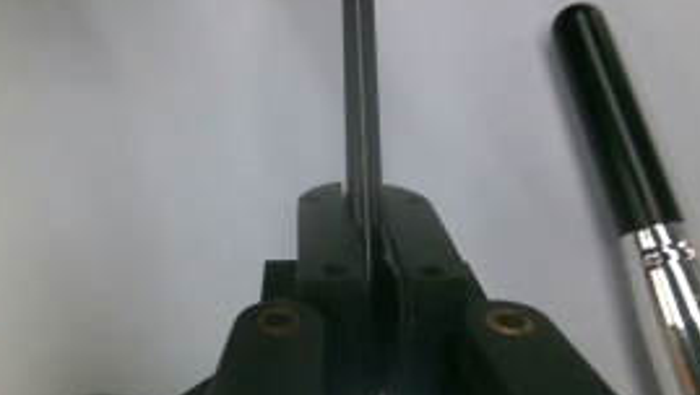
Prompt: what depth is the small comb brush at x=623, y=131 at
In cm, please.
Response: 17.1 cm.

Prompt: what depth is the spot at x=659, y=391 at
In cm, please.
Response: 15.9 cm.

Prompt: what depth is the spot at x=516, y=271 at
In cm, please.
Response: 17.3 cm.

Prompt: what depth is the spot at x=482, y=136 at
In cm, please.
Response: 19.0 cm.

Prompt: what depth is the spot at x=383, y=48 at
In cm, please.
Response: 20.4 cm.

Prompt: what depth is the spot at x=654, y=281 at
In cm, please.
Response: 15.6 cm.

